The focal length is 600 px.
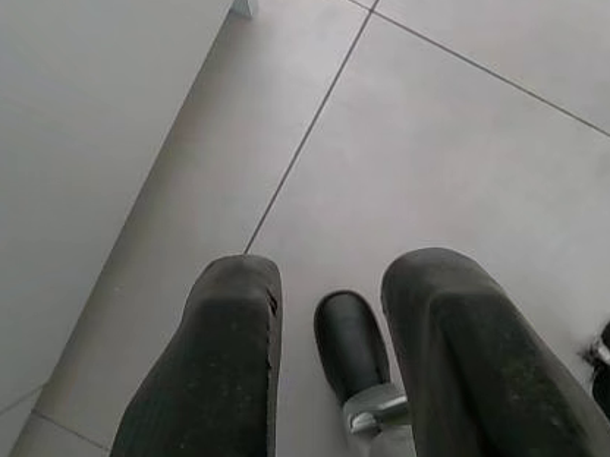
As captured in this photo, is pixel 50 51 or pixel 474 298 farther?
pixel 50 51

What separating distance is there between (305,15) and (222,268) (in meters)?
0.62

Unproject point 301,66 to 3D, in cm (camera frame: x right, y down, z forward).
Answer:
(-0.4, -18.2, 67.3)

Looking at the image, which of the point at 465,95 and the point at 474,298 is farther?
the point at 465,95

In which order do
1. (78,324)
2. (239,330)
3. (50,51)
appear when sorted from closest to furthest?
(239,330) → (50,51) → (78,324)

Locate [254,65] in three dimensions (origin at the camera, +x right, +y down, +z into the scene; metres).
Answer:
(-0.057, -0.183, 0.672)

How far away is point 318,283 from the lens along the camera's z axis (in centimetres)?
67.0

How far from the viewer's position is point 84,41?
345mm

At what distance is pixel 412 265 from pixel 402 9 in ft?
2.11

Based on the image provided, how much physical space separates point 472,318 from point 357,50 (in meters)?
0.64

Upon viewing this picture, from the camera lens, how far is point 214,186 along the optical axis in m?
0.67

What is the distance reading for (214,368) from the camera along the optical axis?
6.6cm

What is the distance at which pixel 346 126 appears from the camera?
672 millimetres

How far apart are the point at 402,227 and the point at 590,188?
21.4 cm

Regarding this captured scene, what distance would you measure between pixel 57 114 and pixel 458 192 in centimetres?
44.9

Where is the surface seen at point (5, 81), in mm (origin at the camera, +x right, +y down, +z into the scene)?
(-147, -72, 291)

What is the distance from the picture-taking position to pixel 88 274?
21.90 inches

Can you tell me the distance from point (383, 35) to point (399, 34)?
0.02 meters

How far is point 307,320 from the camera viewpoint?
669 mm

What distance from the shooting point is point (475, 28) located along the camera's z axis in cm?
67.5

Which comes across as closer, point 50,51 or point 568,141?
point 50,51

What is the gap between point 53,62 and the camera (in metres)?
0.32

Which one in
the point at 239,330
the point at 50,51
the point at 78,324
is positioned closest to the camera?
the point at 239,330
